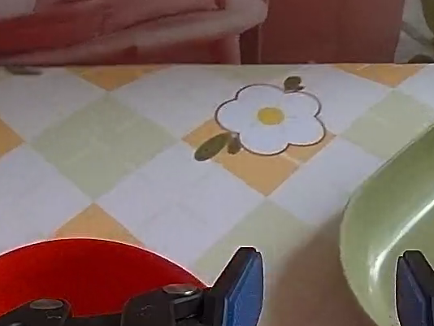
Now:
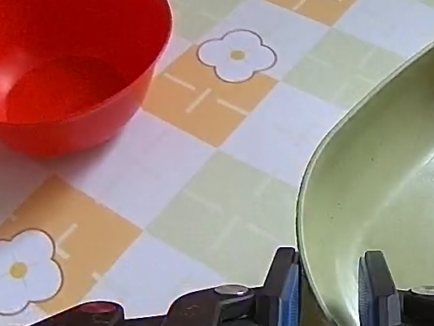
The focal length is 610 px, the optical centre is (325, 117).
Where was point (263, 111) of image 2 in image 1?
out of view
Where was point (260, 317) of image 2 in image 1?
on the gripper
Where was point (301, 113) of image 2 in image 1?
out of view
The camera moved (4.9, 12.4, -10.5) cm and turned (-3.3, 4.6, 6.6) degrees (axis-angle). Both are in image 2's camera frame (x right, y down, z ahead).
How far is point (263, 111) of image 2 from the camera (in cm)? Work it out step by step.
Match in image 1: out of view, so can't triangulate
Depth: about 30.9 cm
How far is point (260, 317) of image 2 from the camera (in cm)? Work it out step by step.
Match in image 1: it moves with the camera, so can't triangulate
Depth: about 10.7 cm
